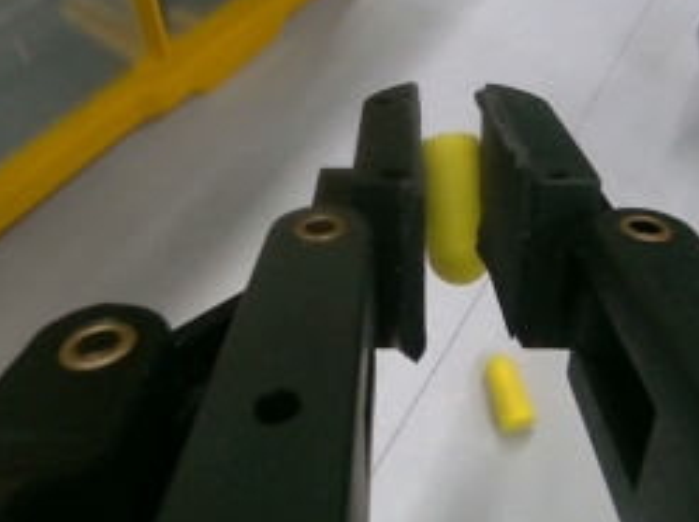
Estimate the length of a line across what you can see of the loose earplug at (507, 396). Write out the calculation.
Actual size: about 2.7 cm
Edges: (493, 354), (520, 434)
Size in the image = sqrt((520 - 493)^2 + (434 - 354)^2) = 84 px
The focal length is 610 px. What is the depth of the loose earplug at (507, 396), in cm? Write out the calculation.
Distance = focal length * actual size / size in the image = 610 * 2.7 / 84 = 19.6 cm
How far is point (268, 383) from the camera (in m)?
0.053
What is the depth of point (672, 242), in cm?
7.3
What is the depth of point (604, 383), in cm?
7.6
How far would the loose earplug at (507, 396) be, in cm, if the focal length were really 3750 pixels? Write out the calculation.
Distance = focal length * actual size / size in the image = 3750 * 2.7 / 84 = 120.5 cm
